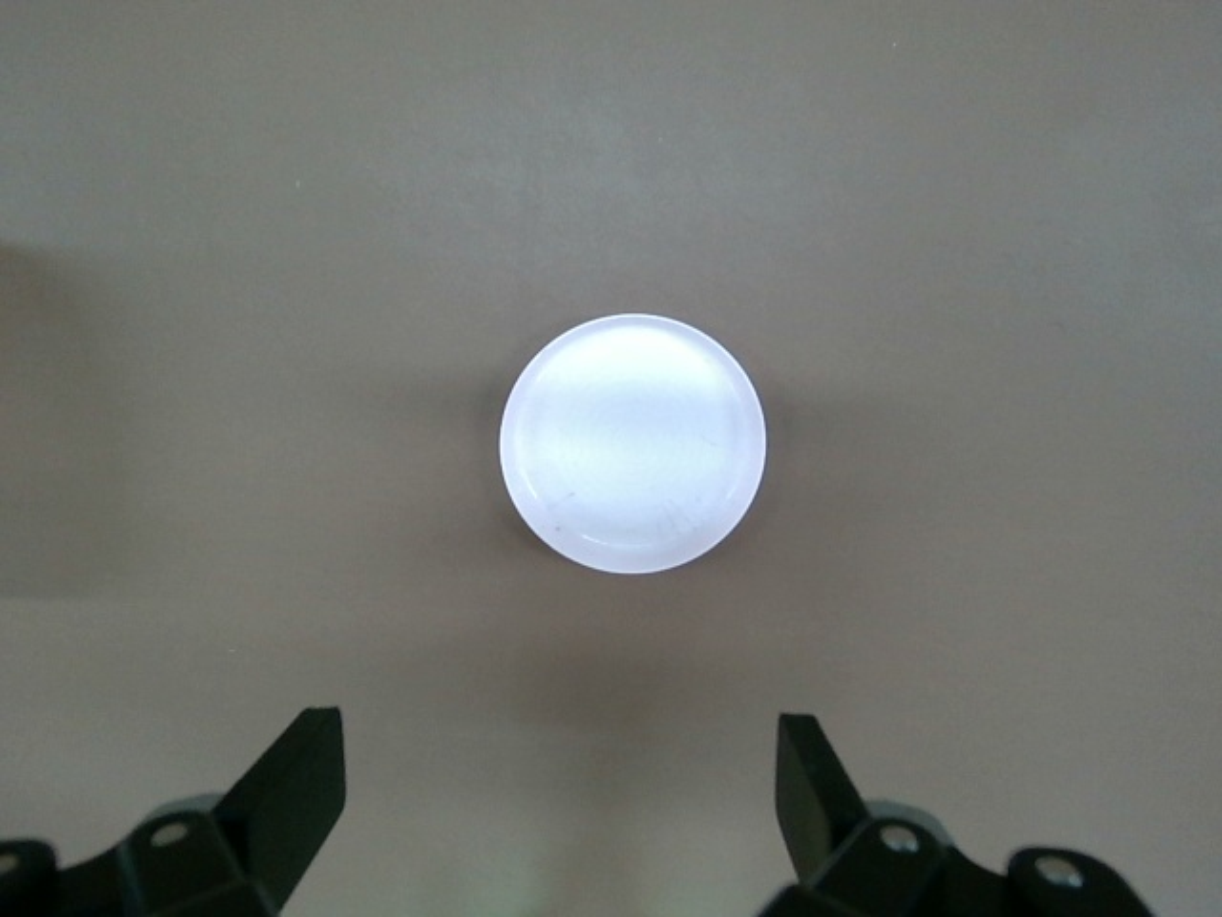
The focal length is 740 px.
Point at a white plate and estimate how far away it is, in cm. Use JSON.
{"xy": [634, 419], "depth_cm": 51.4}
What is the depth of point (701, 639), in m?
0.564
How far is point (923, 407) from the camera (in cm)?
52.3
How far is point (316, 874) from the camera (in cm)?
60.9
